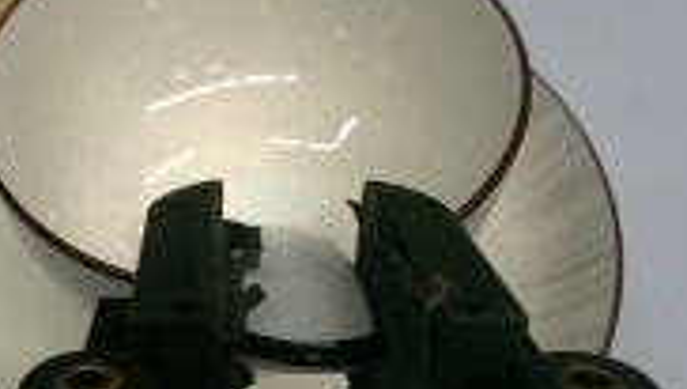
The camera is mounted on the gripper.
I'm trying to figure out how much farther back the surface at column 594, row 50 is than the surface at column 77, row 62. Any idea? A rough figure will do.

Approximately 10 cm.

Find the depth of the surface at column 103, row 217. A rough figure will do.

Close to 19 cm.

What distance is the surface at column 639, row 77 from the camera at? A rough figure will do.

28 cm, roughly.

